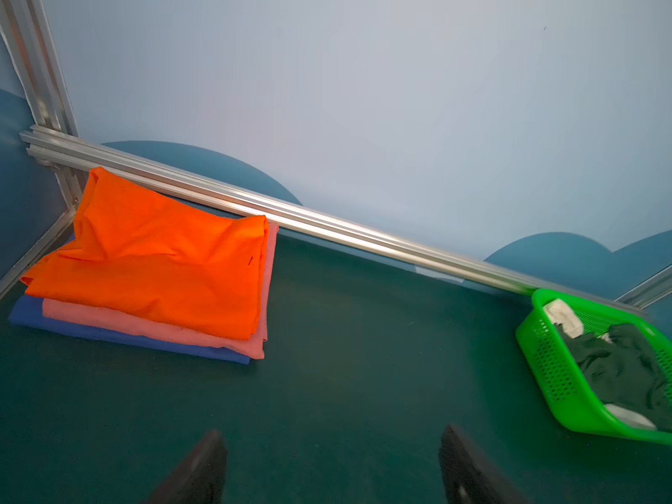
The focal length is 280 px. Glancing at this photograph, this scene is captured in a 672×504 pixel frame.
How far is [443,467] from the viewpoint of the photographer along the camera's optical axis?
86mm

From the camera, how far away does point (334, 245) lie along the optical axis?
1.851 feet

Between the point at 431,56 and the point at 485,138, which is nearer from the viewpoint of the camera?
the point at 431,56

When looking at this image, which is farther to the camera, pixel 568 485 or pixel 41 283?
pixel 568 485

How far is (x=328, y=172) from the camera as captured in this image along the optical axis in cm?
48.0

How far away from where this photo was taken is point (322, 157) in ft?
1.51

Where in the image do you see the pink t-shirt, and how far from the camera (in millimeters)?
[143,324], 300 millimeters

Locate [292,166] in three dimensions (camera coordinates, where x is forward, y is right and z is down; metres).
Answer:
(0.470, -0.072, -0.129)

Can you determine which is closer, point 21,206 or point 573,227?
point 21,206

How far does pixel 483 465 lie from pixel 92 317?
14.49 inches

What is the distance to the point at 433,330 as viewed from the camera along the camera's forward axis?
51.1 cm

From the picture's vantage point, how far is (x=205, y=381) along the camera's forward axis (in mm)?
328

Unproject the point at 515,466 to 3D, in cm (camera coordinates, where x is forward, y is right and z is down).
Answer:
(39.7, 26.0, 29.0)

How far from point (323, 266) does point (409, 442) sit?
28.7 centimetres

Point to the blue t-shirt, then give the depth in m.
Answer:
[108,334], 0.311 m

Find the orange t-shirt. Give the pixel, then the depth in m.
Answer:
(159, 261), 0.326 m

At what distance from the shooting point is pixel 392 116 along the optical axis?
1.387 feet

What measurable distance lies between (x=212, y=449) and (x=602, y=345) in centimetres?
76.1

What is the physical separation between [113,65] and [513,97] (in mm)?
533

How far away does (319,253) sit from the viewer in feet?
1.76
